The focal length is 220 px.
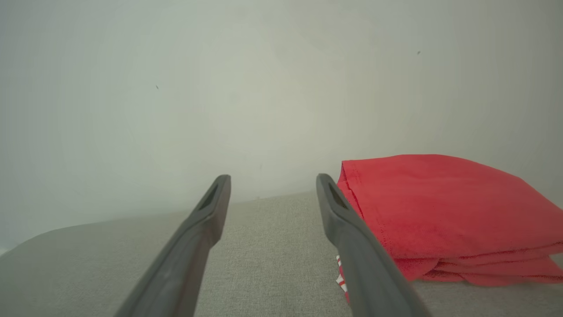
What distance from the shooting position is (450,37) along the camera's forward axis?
352 millimetres

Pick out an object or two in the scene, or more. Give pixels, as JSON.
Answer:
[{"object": "garment", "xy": [448, 216]}]

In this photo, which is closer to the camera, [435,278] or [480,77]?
[435,278]

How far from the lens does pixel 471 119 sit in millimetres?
408

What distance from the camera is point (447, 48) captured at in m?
0.361

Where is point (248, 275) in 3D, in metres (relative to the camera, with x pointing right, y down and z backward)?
(-0.035, 0.127, -0.234)

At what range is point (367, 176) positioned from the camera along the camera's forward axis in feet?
0.883

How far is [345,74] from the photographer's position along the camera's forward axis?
40.7 centimetres

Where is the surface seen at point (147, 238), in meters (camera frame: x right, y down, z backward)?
(-0.185, 0.112, -0.297)

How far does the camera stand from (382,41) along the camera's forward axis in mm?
373

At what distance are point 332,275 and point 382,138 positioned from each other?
320 millimetres

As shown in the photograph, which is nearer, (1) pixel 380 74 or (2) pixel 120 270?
(2) pixel 120 270

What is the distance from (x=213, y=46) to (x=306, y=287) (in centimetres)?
42.8

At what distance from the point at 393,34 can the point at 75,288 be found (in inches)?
22.78

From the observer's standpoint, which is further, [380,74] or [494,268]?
[380,74]

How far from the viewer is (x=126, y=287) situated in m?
0.238

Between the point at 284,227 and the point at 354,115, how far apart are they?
0.895 ft

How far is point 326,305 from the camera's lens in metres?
0.200
